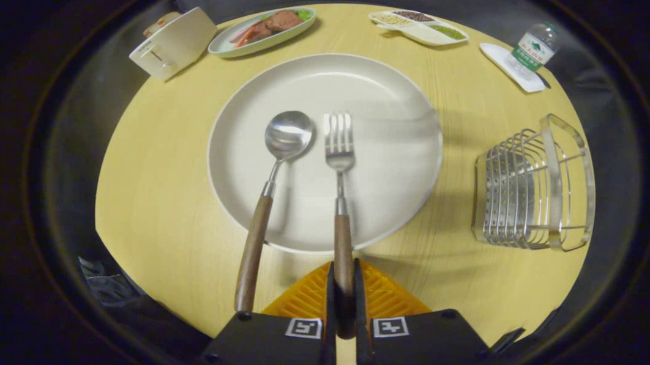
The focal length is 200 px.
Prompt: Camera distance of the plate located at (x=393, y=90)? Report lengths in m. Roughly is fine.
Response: It's about 0.19 m away.

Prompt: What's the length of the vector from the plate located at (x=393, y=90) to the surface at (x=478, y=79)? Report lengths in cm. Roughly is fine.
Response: Estimated: 16 cm.

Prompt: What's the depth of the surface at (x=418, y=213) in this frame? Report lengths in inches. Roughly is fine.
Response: The depth is 6 in.

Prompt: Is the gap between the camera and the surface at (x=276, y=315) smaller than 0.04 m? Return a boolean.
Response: False

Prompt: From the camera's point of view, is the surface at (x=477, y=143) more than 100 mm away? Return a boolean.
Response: True

